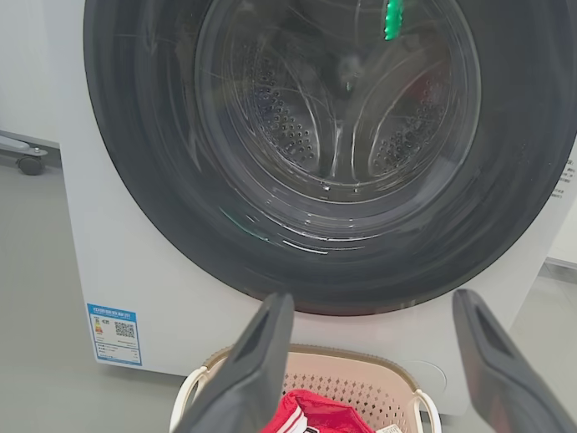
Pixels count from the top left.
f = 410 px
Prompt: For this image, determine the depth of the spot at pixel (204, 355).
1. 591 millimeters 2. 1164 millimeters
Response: 1

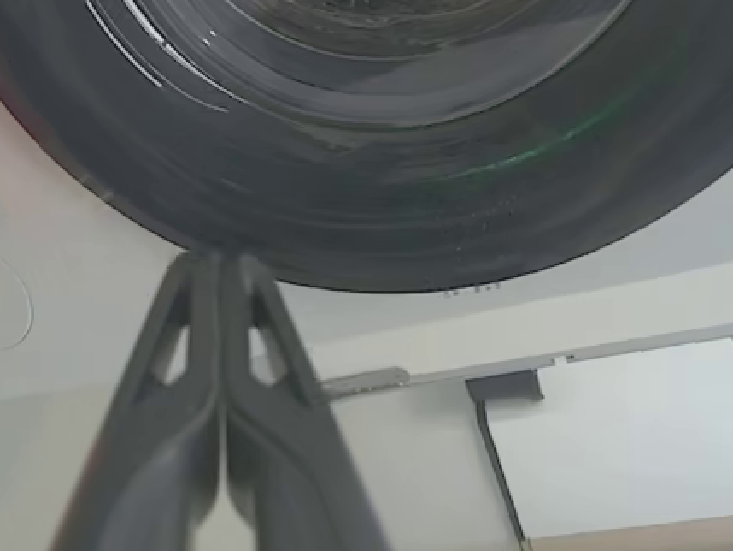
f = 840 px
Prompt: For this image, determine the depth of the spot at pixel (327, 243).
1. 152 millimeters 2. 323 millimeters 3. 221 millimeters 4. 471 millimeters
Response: 4

